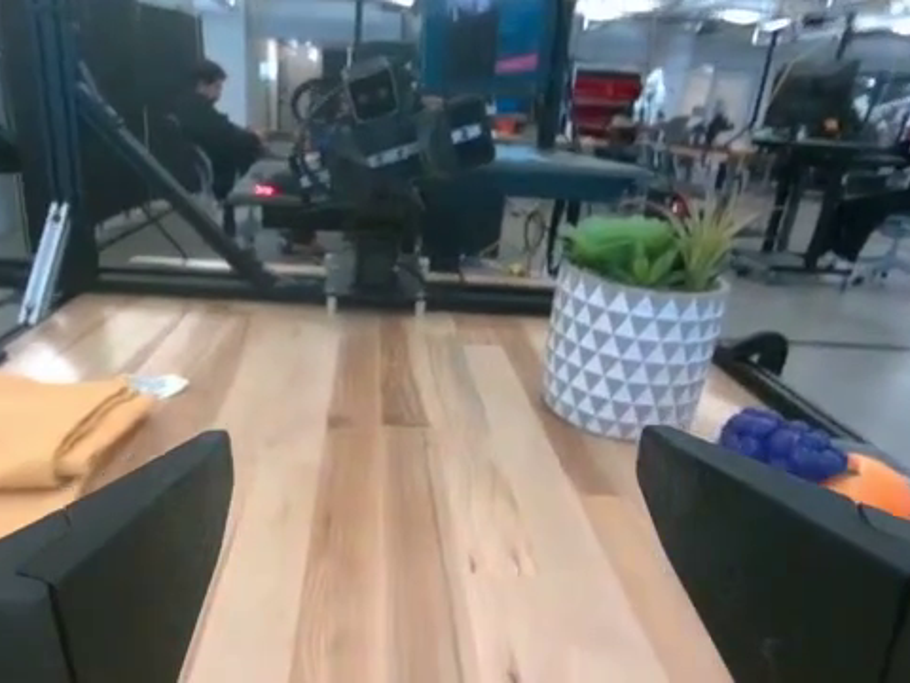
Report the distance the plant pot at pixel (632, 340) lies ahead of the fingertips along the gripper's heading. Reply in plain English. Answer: About 33.4 centimetres along the axis.
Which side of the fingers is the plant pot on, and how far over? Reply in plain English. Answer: Approximately 17.6 centimetres right.
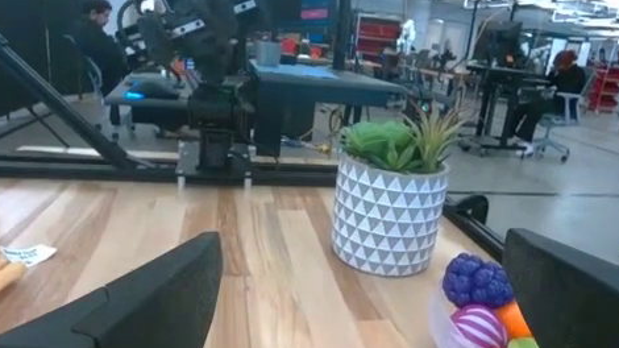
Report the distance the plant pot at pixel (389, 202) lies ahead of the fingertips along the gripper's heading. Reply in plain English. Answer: About 32.5 centimetres along the axis.
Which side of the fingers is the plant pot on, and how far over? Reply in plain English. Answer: Approximately 5.8 centimetres right.
